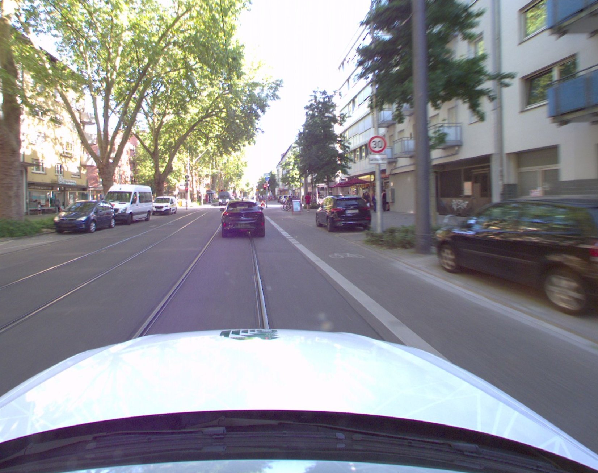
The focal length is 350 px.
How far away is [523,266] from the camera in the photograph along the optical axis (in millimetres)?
5828

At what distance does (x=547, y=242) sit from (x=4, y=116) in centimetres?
1811

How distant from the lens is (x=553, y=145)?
1435cm

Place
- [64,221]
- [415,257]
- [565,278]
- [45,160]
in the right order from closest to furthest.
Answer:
[565,278] → [415,257] → [64,221] → [45,160]

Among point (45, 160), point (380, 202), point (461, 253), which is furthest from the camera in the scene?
point (45, 160)

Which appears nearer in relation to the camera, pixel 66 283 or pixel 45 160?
pixel 66 283

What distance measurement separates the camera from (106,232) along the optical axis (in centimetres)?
1628

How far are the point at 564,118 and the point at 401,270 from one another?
8317 millimetres

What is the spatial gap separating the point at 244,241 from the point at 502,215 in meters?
7.87

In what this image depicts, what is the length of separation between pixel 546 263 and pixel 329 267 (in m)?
3.65

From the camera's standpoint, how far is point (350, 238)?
42.9 feet

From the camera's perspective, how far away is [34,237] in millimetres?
13985

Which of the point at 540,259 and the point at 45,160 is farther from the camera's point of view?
the point at 45,160

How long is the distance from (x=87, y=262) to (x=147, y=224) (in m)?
13.1

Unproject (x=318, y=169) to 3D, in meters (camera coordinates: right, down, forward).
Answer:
(1.50, -6.04, 32.10)

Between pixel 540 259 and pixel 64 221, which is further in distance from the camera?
pixel 64 221

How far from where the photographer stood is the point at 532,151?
1542 centimetres

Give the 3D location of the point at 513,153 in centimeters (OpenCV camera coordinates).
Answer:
(888, -359, 1629)

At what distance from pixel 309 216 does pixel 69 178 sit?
29.7 metres

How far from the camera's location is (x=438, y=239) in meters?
7.81

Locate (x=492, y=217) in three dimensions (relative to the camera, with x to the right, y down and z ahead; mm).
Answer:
(3118, -358, 6418)

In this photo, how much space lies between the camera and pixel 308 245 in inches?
452

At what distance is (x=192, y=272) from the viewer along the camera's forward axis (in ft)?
23.2
